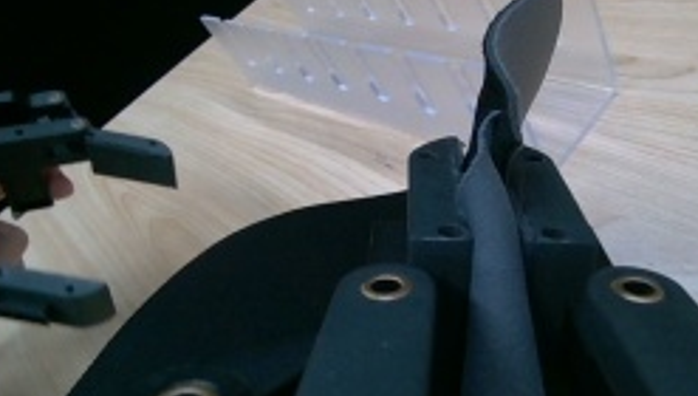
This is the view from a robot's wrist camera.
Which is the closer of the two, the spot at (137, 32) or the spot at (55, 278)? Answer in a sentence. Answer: The spot at (55, 278) sits closer.
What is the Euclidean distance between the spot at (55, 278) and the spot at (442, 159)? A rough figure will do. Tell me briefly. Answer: roughly 18 cm
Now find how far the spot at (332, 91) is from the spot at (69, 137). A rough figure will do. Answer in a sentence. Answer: It comes to 17 cm.
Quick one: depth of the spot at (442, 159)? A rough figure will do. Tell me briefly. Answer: 11 cm.
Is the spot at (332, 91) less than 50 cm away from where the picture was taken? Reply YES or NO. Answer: YES
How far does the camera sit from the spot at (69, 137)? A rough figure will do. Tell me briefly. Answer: Close to 26 cm.
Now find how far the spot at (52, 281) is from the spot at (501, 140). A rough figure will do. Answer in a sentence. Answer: It comes to 18 cm.
